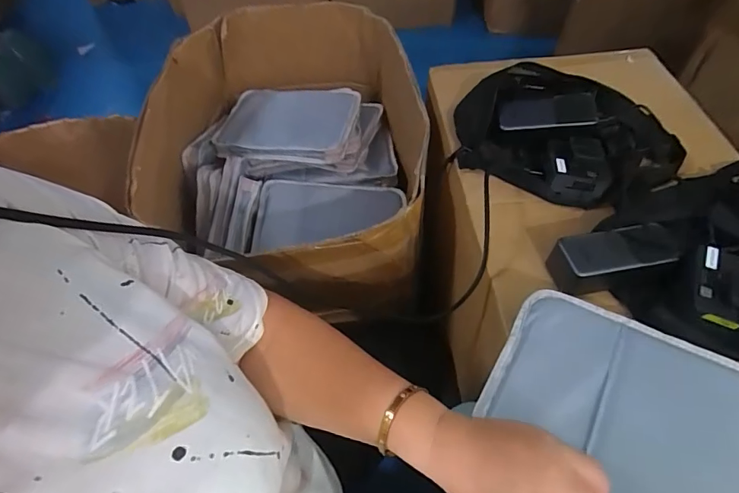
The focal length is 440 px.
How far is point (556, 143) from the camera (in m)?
0.593
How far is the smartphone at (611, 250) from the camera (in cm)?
49.8
